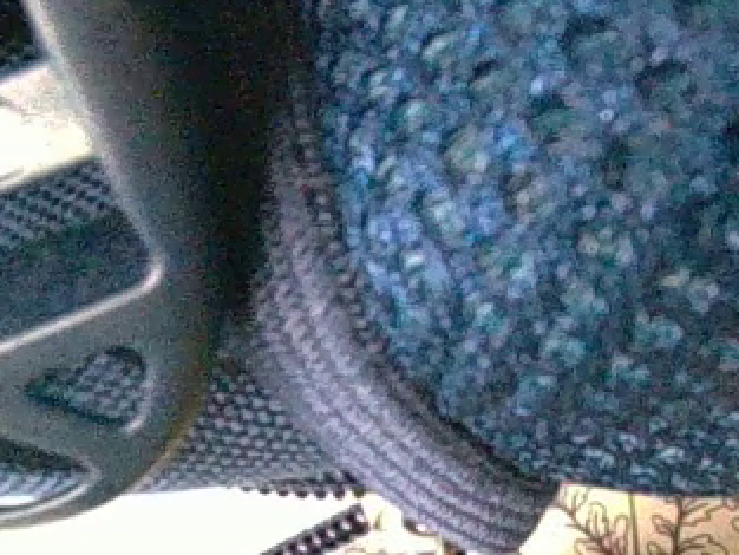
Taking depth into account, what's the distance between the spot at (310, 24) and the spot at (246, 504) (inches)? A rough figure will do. Close to 4 inches.
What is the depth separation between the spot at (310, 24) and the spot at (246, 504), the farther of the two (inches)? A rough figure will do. Roughly 3 inches.
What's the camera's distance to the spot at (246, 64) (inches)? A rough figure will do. 2 inches or so.
